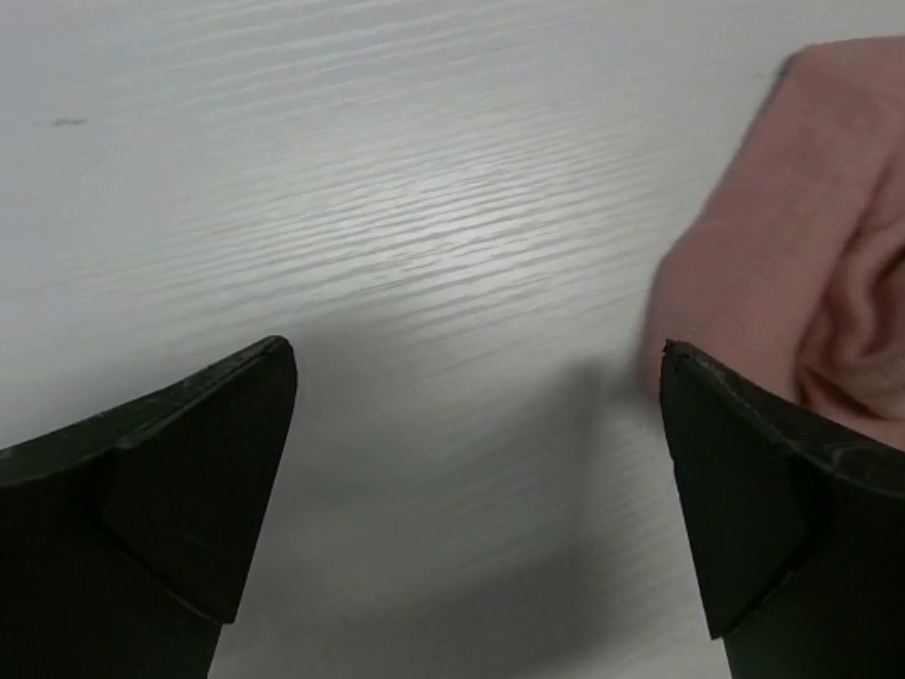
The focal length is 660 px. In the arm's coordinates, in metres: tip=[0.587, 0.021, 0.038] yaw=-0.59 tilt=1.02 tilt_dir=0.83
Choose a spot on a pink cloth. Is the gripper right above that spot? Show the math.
Pink cloth: at (860, 267)
Spot straight below the gripper: (458, 355)
Error right in the image ≈ 0.100 m
Error up in the image ≈ 0.023 m
Image right, in the arm's axes = (cos(yaw), sin(yaw)) = (cos(-0.59), sin(-0.59)) = (0.831, -0.556)
Image up, in the arm's axes = (-sin(yaw), cos(yaw)) = (0.556, 0.831)
Move = error right · image right + error up · image up = 0.100 · (0.831, -0.556) + 0.023 · (0.556, 0.831) = (0.096, -0.036) m
Target = tip + move = (0.587, 0.021) + (0.096, -0.036) = (0.683, -0.015) m
Length of the move = √(0.096² + (-0.036)²) = 0.103 m
Lined up (within 0.02 m)? 0.103 ≥ 0.02, so no
